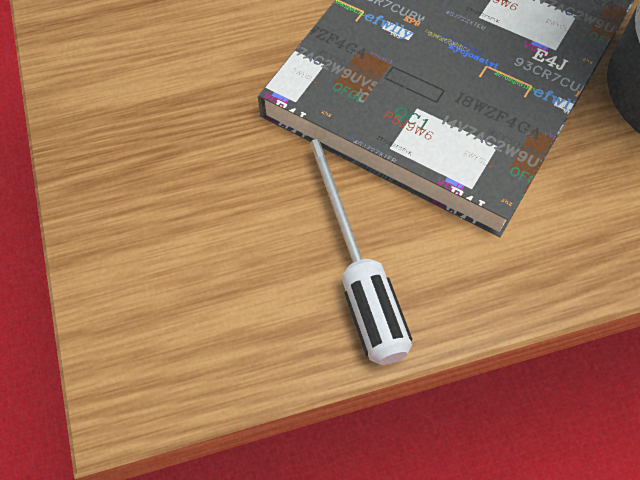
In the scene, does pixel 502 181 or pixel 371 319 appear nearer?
pixel 371 319

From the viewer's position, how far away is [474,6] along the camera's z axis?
15.02 inches

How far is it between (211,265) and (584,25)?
0.22 m

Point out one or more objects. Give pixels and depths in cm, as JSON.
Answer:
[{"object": "screwdriver", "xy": [367, 288], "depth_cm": 30.8}]

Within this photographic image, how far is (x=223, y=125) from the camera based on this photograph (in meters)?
0.37

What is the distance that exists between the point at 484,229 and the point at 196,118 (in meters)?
0.15

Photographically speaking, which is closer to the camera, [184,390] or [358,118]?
[184,390]

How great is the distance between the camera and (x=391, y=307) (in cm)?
30.5

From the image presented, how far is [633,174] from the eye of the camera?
1.164ft

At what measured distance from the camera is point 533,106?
0.35m

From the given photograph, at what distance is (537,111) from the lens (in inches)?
13.80

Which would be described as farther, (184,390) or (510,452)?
(510,452)

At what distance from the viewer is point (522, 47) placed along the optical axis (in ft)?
1.21

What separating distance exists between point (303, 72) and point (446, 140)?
0.08 meters

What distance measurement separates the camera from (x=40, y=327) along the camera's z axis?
1049mm

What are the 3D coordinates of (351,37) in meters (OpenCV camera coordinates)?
(0.016, -0.103, 0.373)

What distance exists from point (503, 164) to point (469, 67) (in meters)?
0.06

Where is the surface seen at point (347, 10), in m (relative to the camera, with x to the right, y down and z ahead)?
(0.014, -0.119, 0.381)
